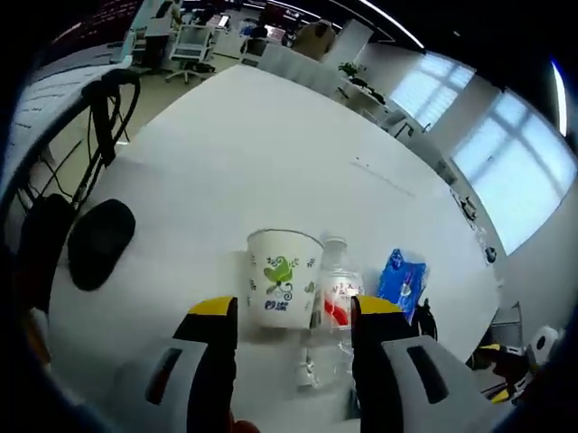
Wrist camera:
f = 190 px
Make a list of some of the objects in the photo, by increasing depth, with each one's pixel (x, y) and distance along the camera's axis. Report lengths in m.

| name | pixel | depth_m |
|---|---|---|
| white paper cup | [284, 264] | 0.144 |
| clear plastic bottle | [340, 280] | 0.165 |
| blue plastic packet | [402, 283] | 0.227 |
| white office chair | [395, 117] | 2.127 |
| green potted plant | [350, 69] | 2.592 |

